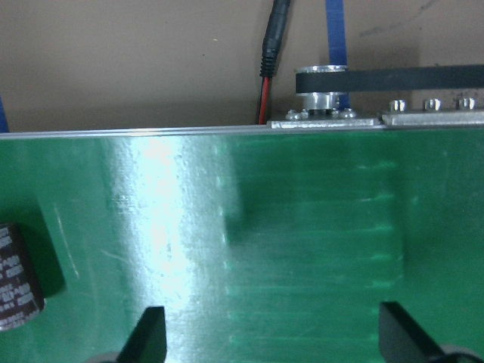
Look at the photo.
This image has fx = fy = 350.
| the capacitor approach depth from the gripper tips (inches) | 1.4 |
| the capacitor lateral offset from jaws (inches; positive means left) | 5.4 |
